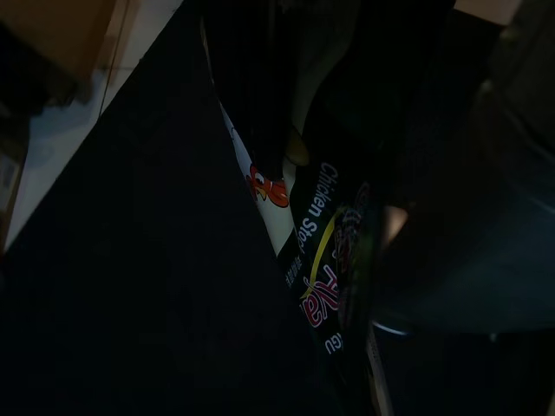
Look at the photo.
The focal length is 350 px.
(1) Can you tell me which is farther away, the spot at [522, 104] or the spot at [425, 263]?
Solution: I'd go with the spot at [425, 263].
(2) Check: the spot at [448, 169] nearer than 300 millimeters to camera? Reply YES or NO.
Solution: YES
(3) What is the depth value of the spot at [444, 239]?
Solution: Estimated at 114 millimeters.
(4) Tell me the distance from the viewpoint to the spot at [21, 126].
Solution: It's about 810 millimeters away.
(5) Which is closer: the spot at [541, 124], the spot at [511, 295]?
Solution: That would be the spot at [541, 124].
